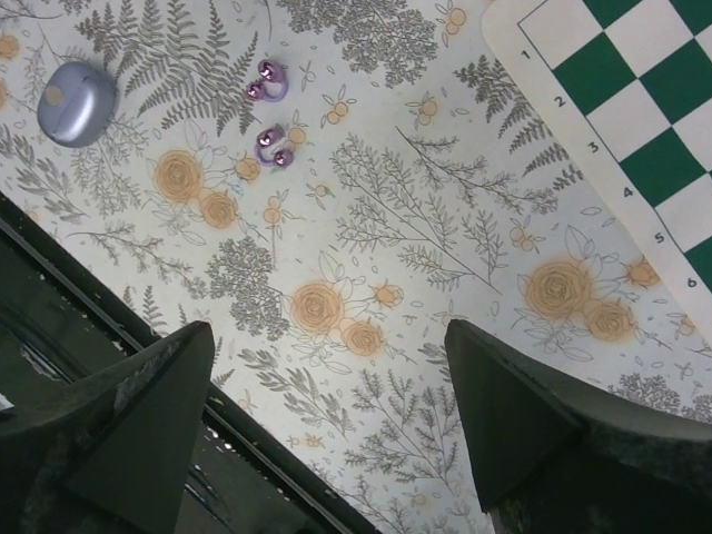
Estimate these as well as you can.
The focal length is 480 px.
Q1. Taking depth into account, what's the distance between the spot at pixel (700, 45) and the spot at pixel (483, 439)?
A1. 0.315 metres.

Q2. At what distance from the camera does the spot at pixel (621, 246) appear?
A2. 0.331 metres.

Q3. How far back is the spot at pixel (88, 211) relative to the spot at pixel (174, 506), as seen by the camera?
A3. 0.267 metres.

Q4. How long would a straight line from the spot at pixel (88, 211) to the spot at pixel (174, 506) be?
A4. 0.335 metres.

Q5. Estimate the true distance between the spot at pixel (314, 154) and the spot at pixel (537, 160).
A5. 0.154 metres.

